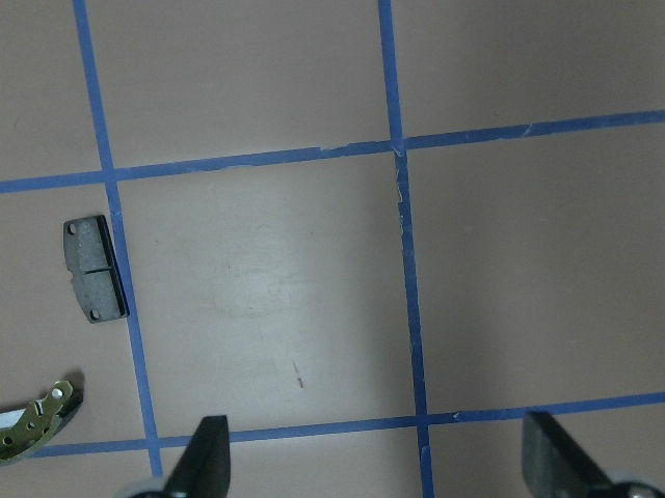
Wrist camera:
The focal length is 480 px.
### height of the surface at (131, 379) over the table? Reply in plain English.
It's 0.0 centimeters up.

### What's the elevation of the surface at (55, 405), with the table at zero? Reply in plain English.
Its height is 2.0 centimeters.

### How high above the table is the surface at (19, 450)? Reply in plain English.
It's 2.7 centimeters up.

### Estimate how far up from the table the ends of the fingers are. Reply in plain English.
The tips are 25.1 centimeters up.

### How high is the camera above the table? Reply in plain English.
The camera is at 40.2 centimeters.

